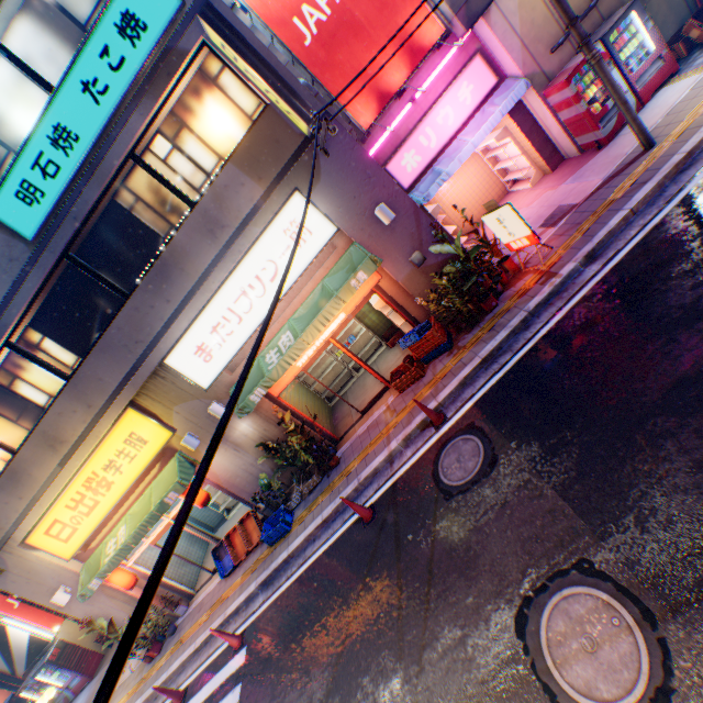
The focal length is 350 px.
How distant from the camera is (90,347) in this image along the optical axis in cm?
924

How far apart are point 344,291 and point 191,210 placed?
391cm

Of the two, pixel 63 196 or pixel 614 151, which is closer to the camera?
pixel 63 196

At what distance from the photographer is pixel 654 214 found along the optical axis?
6.78 m

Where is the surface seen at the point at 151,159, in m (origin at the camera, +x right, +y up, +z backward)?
(-4.56, 4.36, -8.00)

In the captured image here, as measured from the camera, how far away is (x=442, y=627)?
5.00 meters

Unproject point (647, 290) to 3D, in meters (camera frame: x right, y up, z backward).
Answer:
(4.92, 1.01, -5.84)

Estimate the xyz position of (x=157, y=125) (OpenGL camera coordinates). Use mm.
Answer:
(-4236, 4932, -7680)

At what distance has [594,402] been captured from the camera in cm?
533

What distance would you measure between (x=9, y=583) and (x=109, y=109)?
533 inches

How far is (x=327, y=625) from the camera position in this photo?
265 inches

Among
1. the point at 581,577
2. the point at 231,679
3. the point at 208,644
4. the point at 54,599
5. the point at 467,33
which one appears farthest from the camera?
the point at 54,599

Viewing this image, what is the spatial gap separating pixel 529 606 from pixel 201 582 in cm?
1192

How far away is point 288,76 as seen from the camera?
23.9ft

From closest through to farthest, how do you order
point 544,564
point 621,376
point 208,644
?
1. point 544,564
2. point 621,376
3. point 208,644

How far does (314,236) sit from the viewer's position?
847cm

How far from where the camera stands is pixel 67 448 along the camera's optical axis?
30.8 ft

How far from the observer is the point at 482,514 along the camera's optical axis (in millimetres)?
5625

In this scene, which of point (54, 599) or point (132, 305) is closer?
point (132, 305)

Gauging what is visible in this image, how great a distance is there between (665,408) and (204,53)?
10.3 meters

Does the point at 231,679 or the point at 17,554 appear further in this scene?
the point at 17,554

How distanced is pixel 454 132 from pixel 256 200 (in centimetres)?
614

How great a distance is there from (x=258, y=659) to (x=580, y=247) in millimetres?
11331
